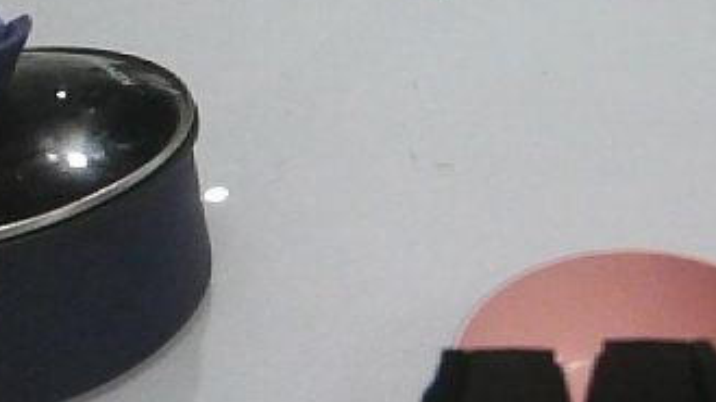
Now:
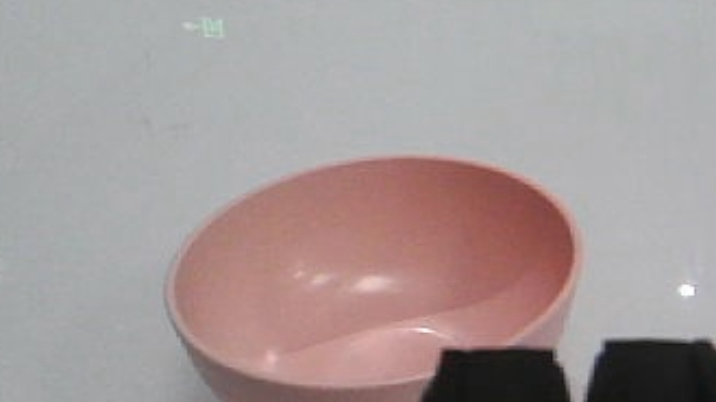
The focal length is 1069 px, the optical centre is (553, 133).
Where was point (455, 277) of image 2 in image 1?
hidden
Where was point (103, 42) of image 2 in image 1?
[373, 65]
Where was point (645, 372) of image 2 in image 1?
on the gripper
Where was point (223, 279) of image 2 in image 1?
hidden
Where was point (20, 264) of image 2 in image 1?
[303, 294]
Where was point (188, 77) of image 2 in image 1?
[448, 111]
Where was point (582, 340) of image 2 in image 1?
out of view
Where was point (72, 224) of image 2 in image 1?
[347, 259]
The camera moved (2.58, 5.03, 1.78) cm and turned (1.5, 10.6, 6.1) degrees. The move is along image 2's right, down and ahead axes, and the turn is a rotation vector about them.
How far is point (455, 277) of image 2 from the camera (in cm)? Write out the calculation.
Same point in image 1: hidden, so can't triangulate
Depth ≈ 40.6 cm
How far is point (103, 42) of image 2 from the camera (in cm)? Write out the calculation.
Same point in image 1: (373, 65)
Lens distortion: small
With the camera's turn undone = (373, 65) rotated by (-1.5, -10.6, -6.1) degrees = (156, 122)
Shift in y = 122 - 42 = 80 px
Pixels from centre = 122 - 133 = -11 px
Depth = (focal length · move down - pixels from centre · move ahead) / shift = (1069 · 5.03 - (-11) · 1.78) / 80 = (5377.07 - (-19.58)) / 80 = 5396.65 / 80 = 67.5 cm
